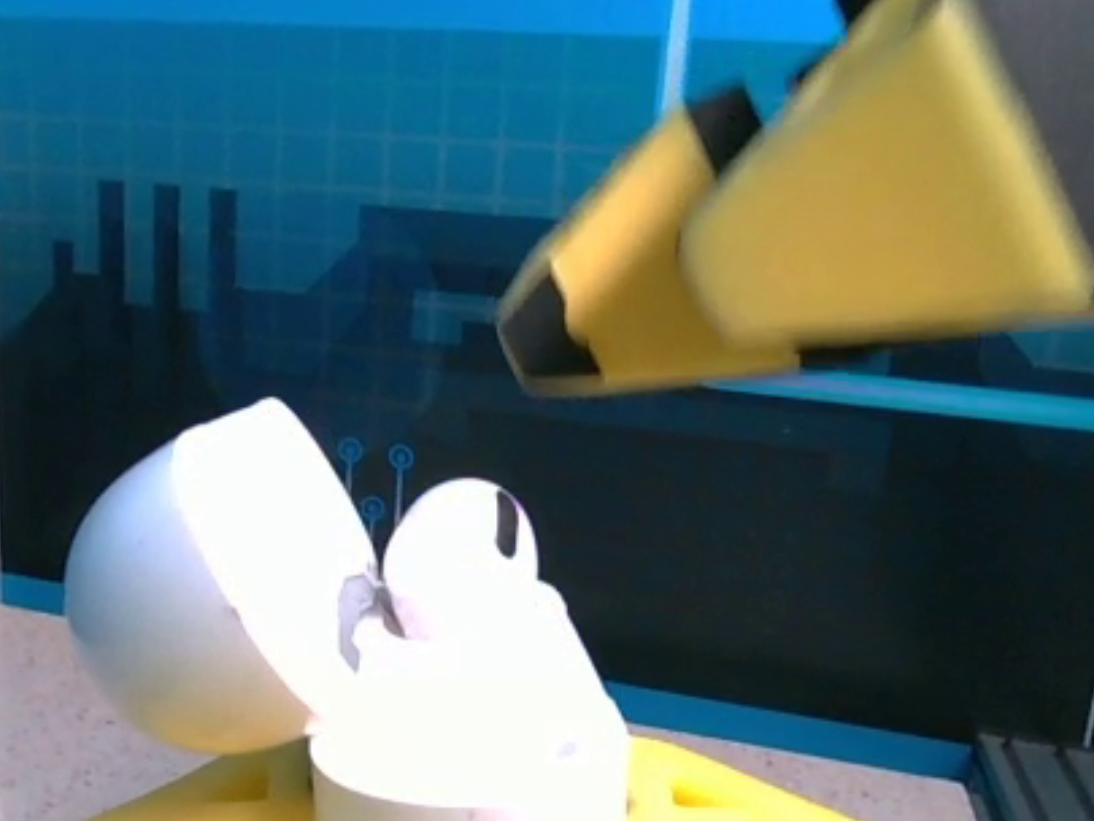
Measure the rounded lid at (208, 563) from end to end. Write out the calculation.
True size ≈ 2.2 cm
Opposite edges: (146, 457), (306, 732)
Size in pixels = √((306 - 146)² + (732 - 457)²) = 318 px
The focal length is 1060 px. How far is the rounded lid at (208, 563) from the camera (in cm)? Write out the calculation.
Depth = focal length × true size / size in pixels = 1060 × 2.2 / 318 = 7.3 cm
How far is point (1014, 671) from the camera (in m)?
0.635
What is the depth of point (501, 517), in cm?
9.4
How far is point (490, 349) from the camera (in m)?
0.684
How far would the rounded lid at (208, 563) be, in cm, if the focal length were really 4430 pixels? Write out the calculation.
Depth = focal length × true size / size in pixels = 4430 × 2.2 / 318 = 30.6 cm
